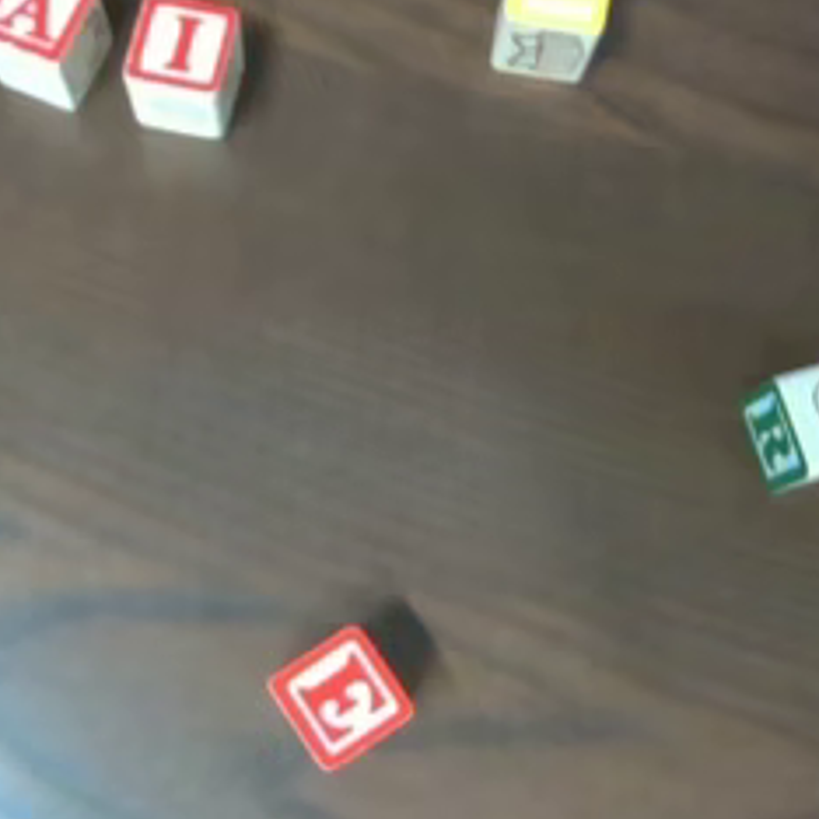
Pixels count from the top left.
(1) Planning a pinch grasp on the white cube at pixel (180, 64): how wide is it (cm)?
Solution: About 3.5 centimetres
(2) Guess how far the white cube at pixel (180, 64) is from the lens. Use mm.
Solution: About 345 millimetres
